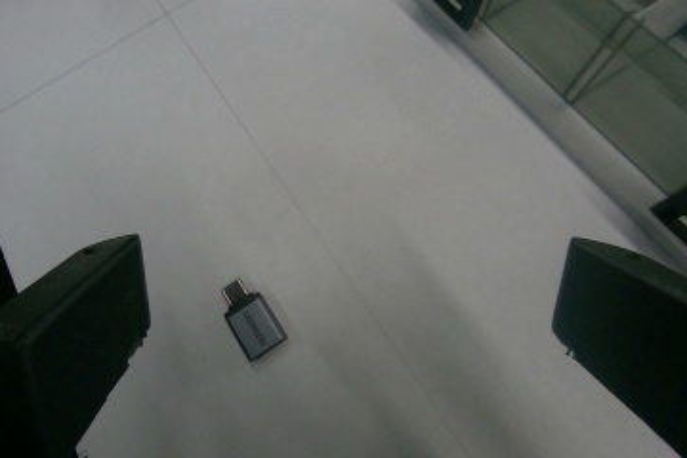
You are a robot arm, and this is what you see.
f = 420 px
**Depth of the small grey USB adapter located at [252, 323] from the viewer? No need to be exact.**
Its depth is about 14 centimetres.

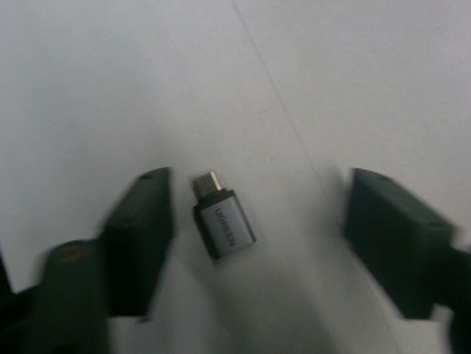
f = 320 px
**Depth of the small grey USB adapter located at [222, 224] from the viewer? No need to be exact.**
Its depth is about 10 centimetres.

